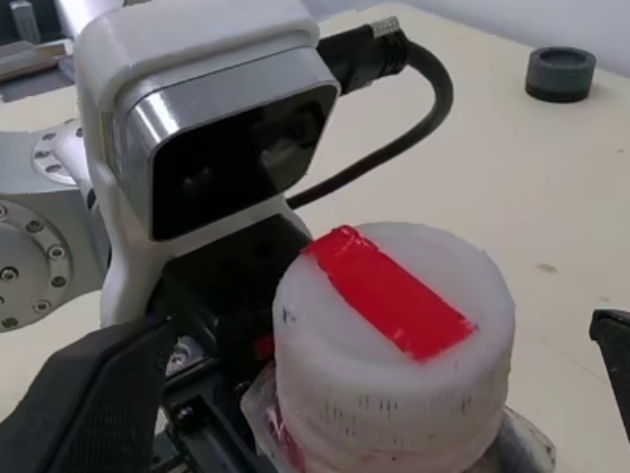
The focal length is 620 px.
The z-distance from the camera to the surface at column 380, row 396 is 9 centimetres.
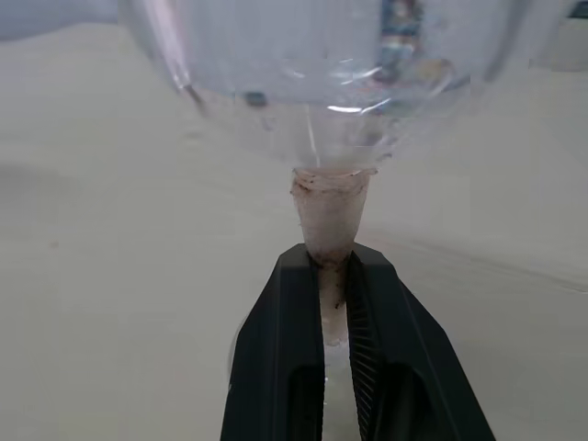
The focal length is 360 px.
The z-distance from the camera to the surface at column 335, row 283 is 9 centimetres.
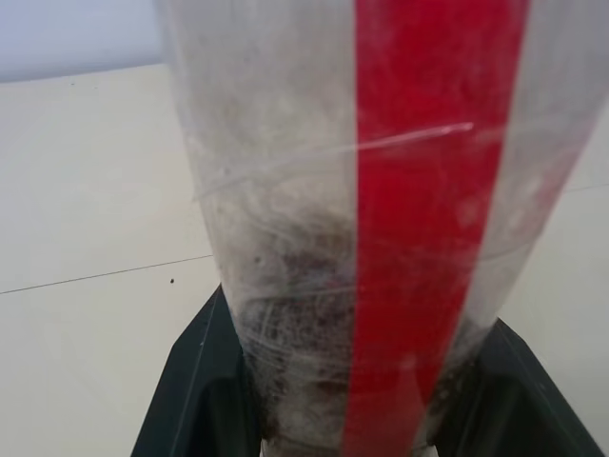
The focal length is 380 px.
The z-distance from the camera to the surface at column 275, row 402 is 6 centimetres.
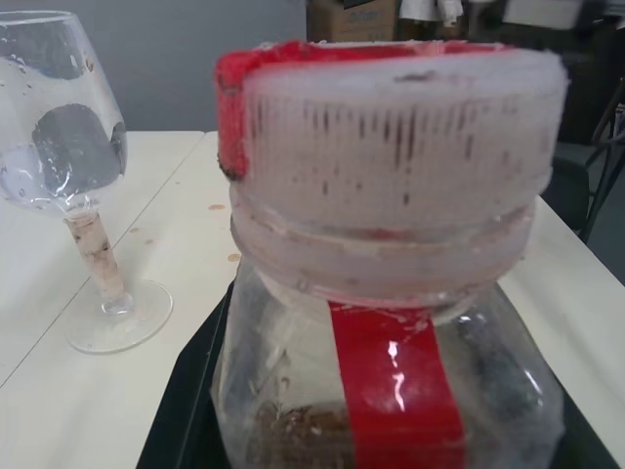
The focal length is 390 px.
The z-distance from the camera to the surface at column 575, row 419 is 6 centimetres.
